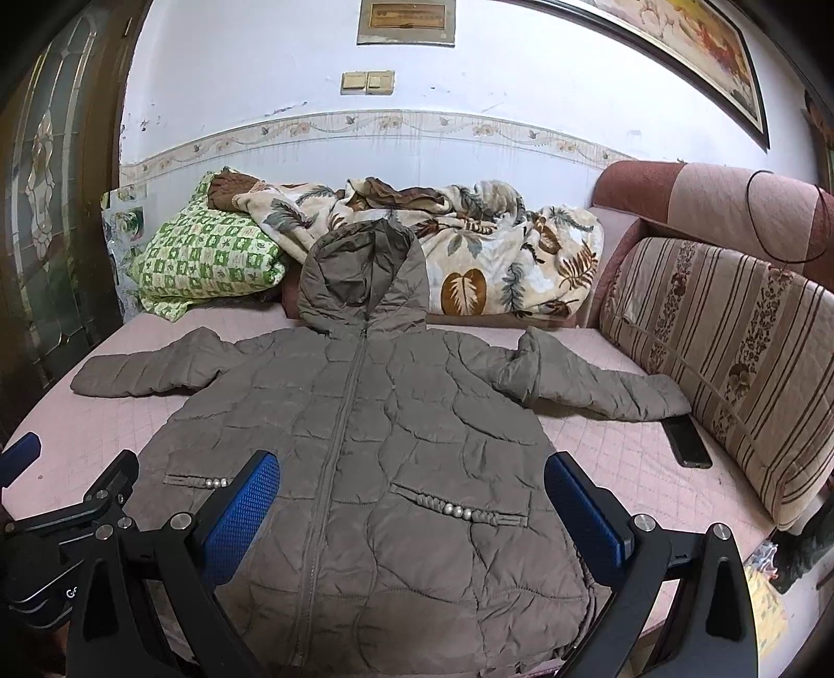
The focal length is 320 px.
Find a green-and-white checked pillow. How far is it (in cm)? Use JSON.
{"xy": [201, 255], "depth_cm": 64.5}
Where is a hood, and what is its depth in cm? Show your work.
Location: (363, 274)
Edges: (300, 279), (426, 274)
Apparent span = sqrt((426 - 300)**2 + (279 - 274)**2) = 126 px
Actual span ~ 26.8 cm
Depth = focal length * actual span / apparent span = 320 * 26.8 / 126 = 68.1 cm
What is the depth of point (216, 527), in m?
0.064
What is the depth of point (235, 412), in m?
0.380
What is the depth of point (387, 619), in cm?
18.3
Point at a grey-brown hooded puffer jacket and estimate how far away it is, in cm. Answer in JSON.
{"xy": [412, 544], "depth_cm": 24.3}
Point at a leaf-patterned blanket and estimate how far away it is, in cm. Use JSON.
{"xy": [496, 255], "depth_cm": 73.9}
